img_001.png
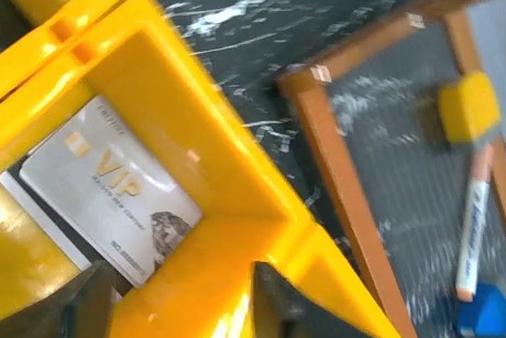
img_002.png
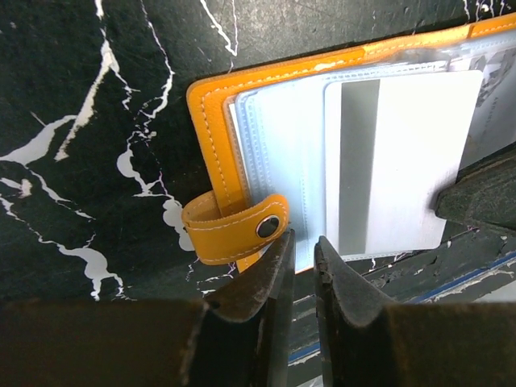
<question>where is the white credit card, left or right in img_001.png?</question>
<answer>left</answer>
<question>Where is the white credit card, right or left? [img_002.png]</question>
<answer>right</answer>
